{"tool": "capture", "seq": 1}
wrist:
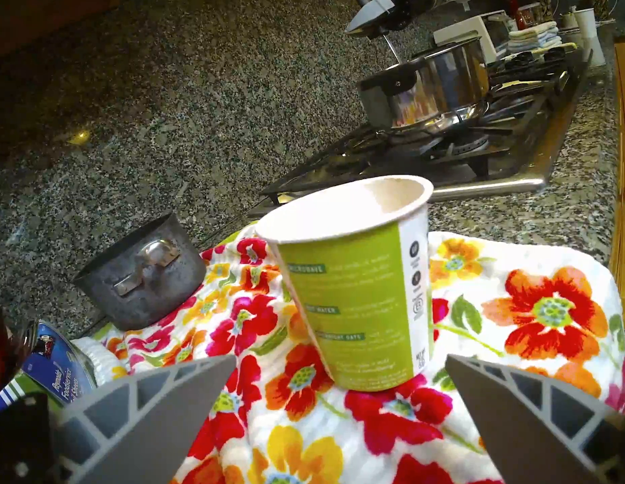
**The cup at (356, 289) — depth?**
13.5 centimeters

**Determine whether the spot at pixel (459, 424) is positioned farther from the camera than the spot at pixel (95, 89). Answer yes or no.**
No

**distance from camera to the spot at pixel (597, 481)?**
4.2 centimeters

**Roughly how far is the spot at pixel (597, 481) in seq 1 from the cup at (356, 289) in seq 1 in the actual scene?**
10.1 centimeters

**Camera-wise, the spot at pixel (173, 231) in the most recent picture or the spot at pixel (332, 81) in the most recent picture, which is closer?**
The spot at pixel (173, 231) in the most recent picture

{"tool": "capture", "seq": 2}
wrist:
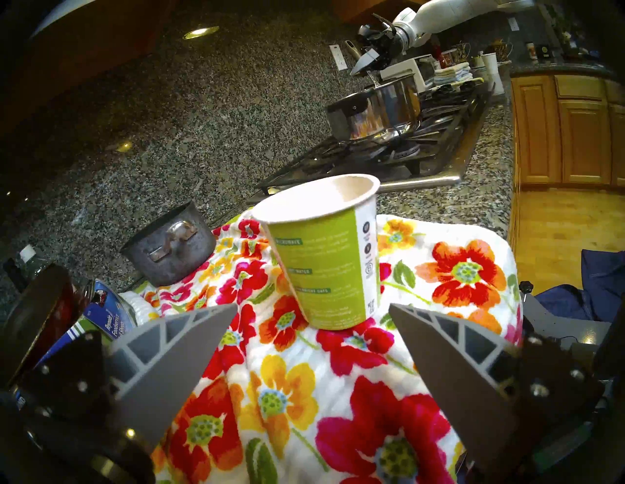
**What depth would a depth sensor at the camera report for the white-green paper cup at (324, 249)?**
13.4 centimeters

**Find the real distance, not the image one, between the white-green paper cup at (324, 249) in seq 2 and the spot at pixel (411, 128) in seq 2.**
43.2 centimeters

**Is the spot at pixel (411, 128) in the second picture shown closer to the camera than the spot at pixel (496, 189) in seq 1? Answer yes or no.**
No

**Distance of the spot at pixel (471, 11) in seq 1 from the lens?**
144.8 centimeters

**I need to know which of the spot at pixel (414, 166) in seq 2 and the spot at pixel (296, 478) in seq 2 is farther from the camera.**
The spot at pixel (414, 166) in seq 2

